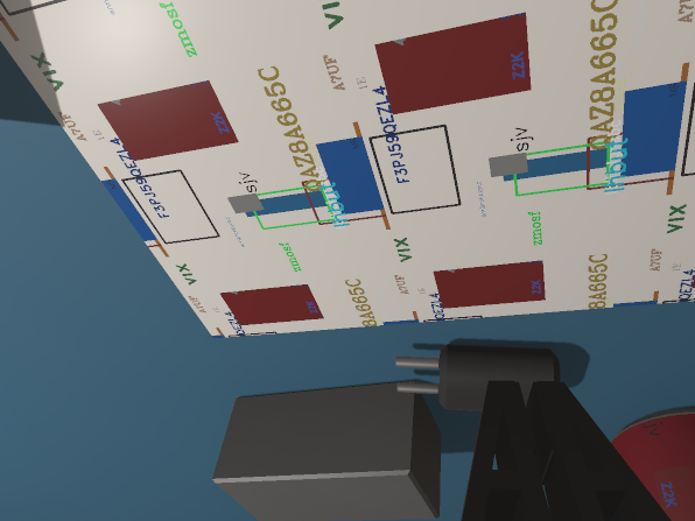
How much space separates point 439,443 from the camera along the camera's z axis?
282mm

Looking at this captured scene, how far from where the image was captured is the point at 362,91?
0.16 m

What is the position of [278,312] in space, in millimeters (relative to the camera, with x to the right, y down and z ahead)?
(-29, 22, 238)

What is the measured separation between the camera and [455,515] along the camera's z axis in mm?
366

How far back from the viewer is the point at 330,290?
0.22 metres

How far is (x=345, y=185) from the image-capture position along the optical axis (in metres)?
0.19

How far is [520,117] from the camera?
16.1cm

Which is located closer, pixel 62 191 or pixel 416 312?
pixel 62 191

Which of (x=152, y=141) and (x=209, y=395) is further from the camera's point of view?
(x=209, y=395)

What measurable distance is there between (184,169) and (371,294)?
0.270 feet

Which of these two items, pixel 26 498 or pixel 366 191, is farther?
pixel 26 498

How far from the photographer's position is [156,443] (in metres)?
0.34

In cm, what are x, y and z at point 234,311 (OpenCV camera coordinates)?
(-4.7, 2.1, 24.1)

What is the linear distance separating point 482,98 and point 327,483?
0.17 metres

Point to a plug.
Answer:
[478, 368]

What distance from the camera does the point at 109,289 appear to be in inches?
9.52

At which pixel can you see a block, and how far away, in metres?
(332,455), 0.248 metres

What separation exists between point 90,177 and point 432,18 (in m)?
0.13
